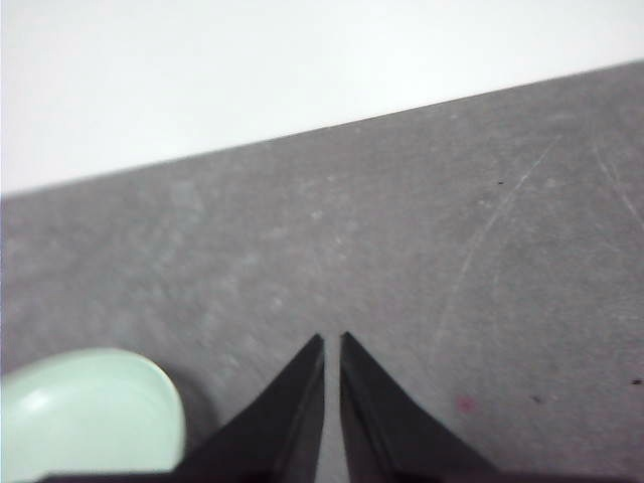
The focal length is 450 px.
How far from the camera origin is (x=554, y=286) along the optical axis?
312mm

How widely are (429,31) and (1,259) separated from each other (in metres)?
0.621

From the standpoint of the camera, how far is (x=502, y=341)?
28.2 centimetres

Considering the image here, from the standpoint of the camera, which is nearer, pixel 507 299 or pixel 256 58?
pixel 507 299

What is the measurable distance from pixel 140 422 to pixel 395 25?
0.562 meters

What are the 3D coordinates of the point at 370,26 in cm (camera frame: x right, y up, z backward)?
(5.5, 29.0, -61.8)

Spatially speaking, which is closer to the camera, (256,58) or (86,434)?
(86,434)

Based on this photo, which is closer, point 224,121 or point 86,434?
point 86,434

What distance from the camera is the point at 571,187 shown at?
0.413 metres

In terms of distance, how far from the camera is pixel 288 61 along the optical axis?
64.5 centimetres

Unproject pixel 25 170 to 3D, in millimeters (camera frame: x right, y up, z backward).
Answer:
(-497, 114, -744)

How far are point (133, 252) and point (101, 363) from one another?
0.655ft

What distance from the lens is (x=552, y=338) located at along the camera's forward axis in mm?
276

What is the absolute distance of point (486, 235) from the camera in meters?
0.379

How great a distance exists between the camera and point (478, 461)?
6.8cm

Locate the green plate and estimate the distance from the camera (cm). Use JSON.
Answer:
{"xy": [85, 413], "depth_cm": 30.7}

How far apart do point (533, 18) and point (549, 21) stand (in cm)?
2.3

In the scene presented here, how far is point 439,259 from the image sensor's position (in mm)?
366
